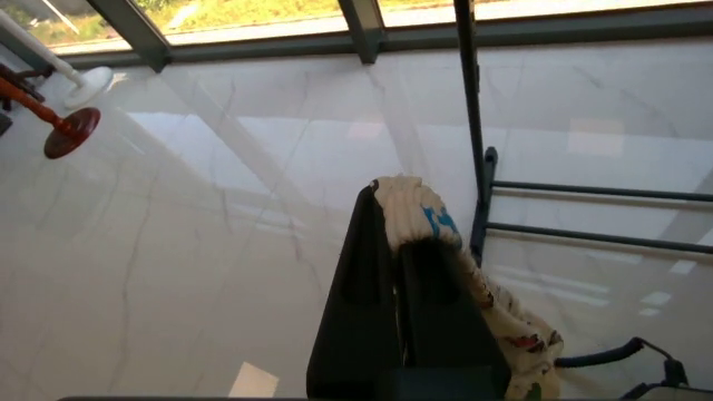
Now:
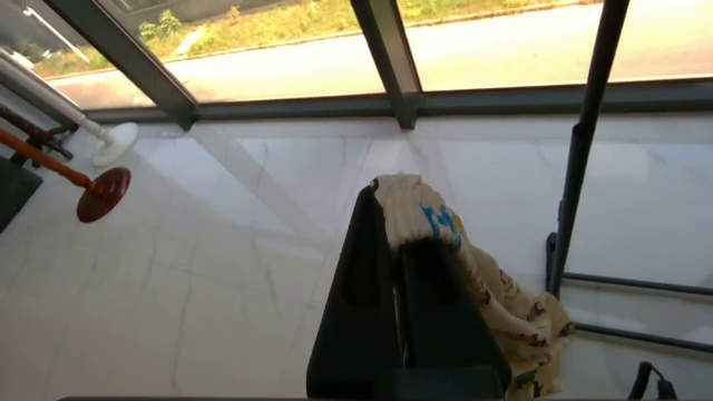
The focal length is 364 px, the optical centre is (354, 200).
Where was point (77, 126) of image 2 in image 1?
[51, 70]
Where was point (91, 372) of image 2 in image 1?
[41, 301]
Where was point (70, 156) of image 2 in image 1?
[42, 99]
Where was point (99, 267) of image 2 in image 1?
[60, 201]
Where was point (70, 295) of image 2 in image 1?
[27, 228]
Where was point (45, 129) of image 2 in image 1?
[15, 71]
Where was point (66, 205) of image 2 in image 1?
[34, 143]
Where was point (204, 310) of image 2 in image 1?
[165, 237]
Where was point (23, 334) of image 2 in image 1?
out of view
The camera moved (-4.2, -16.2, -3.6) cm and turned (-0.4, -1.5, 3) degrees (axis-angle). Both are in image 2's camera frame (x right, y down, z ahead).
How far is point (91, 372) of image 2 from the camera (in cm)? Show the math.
Match in image 1: (41, 301)
Lens distortion: small
Without the rotation = (41, 301) rotated by (0.4, 1.5, -3) degrees = (63, 312)
Parallax in y = 312 - 372 = -60 px
Pixels from centre = 312 - 200 = 112 px
Depth = (focal length * move down - pixels from centre * move ahead) / parallax = (364 * (-16.2) - 112 * (-3.6)) / (-60) = (-5896.8 - (-403.2)) / (-60) = -5493.6 / (-60) = 91.6 cm
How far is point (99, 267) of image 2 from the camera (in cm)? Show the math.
Match in image 1: (60, 201)
Lens distortion: small
Without the rotation = (60, 201) rotated by (0.4, 1.5, -3) degrees = (76, 213)
Parallax in y = 213 - 267 = -54 px
Pixels from centre = 213 - 200 = 13 px
Depth = (focal length * move down - pixels from centre * move ahead) / parallax = (364 * (-16.2) - 13 * (-3.6)) / (-54) = (-5896.8 - (-46.8)) / (-54) = -5850 / (-54) = 108.3 cm
